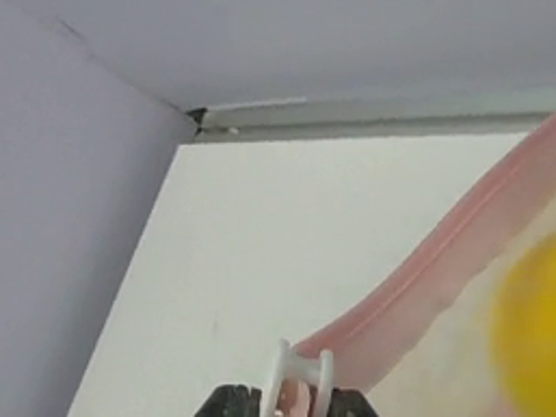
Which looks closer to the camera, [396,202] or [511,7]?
[511,7]

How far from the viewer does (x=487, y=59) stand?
24.28 inches

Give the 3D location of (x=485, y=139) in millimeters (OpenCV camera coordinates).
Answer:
(153, -50, 632)

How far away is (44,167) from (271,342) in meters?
0.353

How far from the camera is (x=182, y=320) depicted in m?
0.806

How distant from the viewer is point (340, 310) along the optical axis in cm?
65.9

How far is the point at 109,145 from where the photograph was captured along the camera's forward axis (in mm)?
956

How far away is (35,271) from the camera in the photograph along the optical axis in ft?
2.977

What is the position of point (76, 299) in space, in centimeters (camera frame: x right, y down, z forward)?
(-22.1, 10.1, 93.7)

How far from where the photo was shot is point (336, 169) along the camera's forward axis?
0.744 m

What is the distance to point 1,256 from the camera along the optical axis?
88.3cm

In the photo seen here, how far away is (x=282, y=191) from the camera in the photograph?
78.7 centimetres

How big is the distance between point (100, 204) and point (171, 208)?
0.091m

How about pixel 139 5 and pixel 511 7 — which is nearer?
pixel 511 7

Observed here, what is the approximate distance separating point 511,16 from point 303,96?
297 mm

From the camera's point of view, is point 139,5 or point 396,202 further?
point 139,5

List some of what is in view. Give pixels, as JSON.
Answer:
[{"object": "zip-top bag", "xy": [461, 357]}]

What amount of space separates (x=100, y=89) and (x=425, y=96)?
0.397 m
